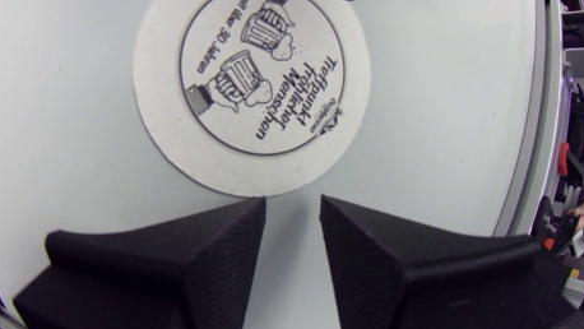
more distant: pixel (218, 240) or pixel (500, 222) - pixel (500, 222)
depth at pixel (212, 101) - 10cm
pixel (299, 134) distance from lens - 12cm
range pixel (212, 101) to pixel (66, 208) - 7cm
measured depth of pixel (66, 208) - 8cm
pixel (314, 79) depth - 12cm
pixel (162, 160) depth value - 10cm
